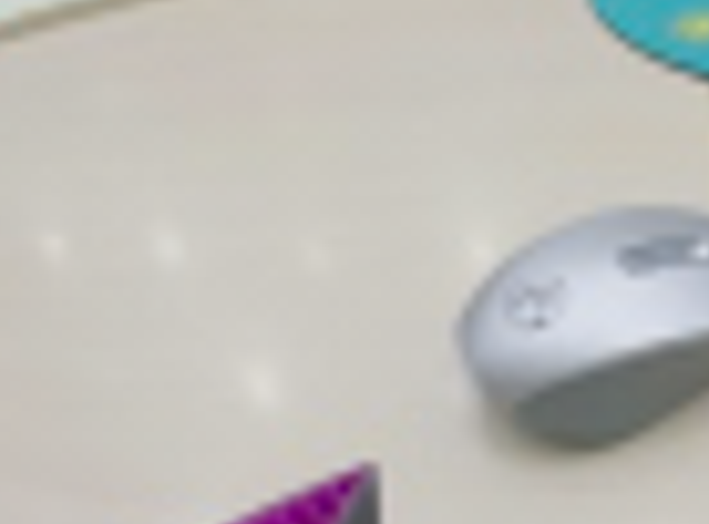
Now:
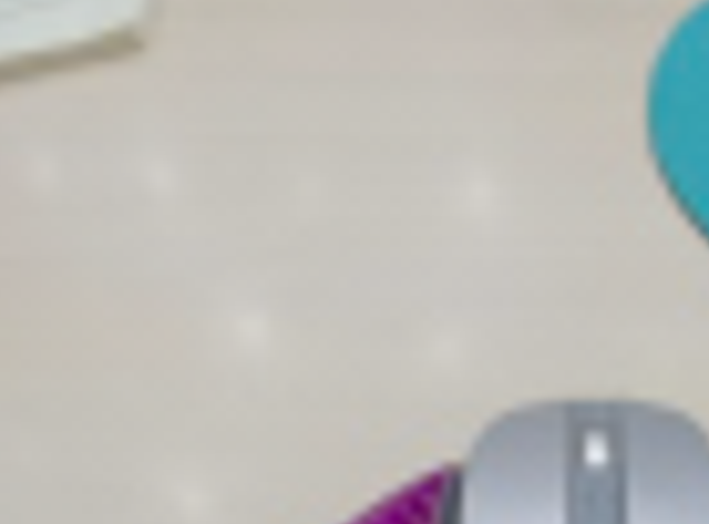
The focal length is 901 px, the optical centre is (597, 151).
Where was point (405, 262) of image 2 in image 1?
[417, 71]
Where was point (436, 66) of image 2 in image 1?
out of view
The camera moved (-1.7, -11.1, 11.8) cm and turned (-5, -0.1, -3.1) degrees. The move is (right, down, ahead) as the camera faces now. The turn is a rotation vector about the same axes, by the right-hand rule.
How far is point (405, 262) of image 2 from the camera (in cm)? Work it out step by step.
Match in image 1: (417, 71)
Lens distortion: small
With the camera's turn undone = (417, 71) rotated by (5, 0.1, 3.1) degrees = (423, -19)
Parallax in y = -19 − 262 = -281 px
Pixels from centre = -19 − 151 = -170 px
Depth = (focal length × move down − pixels from centre × move ahead) ÷ parallax = (901 × (-11.1) − (-170) × 11.8) ÷ (-281) = (-10001.1 − (-2006)) ÷ (-281) = -7995.1 ÷ (-281) = 28.5 cm
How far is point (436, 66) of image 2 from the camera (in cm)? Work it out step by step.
Match in image 1: out of view, so can't triangulate
Estimated depth ≈ 35.5 cm
